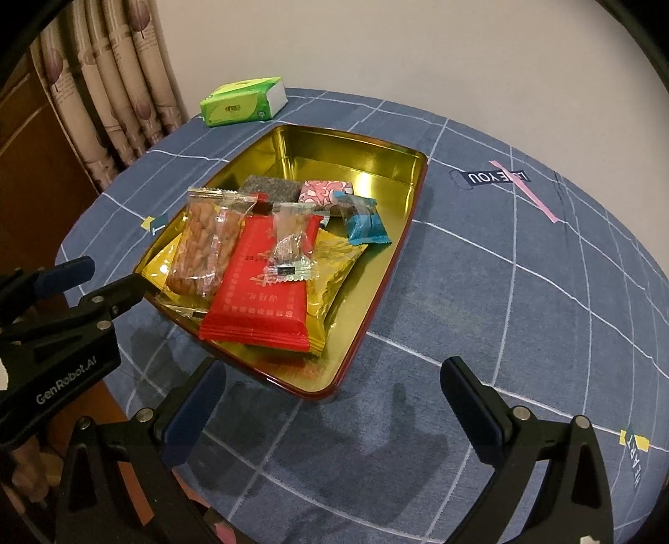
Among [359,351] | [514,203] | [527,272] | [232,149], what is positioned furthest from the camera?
[232,149]

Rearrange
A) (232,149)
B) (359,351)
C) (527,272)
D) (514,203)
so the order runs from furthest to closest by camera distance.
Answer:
(232,149)
(514,203)
(527,272)
(359,351)

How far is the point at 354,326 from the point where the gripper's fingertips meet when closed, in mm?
60

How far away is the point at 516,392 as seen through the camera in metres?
0.152

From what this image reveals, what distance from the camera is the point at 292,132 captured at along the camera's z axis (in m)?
0.261

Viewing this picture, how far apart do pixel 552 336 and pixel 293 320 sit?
0.230 meters

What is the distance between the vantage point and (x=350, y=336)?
0.183 meters

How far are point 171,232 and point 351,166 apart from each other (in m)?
0.204

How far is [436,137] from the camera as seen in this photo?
32.8 centimetres

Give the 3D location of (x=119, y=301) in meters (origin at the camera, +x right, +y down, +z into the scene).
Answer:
(-0.118, 0.010, 0.106)

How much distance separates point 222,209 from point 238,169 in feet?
0.284

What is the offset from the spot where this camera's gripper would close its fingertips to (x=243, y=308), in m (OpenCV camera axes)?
(-0.050, -0.023, 0.005)

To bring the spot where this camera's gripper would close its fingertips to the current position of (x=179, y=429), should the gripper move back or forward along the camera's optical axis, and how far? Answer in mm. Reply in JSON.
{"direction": "back", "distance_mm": 68}

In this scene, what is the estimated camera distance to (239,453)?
0.140 metres

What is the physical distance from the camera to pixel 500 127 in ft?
1.070

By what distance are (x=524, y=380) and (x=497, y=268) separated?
0.352 ft

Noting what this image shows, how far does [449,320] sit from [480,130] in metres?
0.394

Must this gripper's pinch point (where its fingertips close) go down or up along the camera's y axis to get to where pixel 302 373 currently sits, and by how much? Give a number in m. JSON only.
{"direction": "down", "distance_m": 0.025}

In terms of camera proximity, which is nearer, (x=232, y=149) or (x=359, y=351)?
(x=359, y=351)

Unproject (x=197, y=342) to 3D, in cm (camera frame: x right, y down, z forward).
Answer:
(-10.7, 4.6, 18.1)

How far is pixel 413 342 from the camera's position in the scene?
17.9 centimetres

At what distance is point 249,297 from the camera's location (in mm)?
139

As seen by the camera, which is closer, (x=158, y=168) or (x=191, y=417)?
(x=191, y=417)

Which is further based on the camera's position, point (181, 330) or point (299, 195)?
point (299, 195)

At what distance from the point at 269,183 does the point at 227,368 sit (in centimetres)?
17.0

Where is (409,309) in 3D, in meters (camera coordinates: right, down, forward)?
(0.059, 0.020, 0.193)

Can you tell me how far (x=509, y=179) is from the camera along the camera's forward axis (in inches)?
11.12
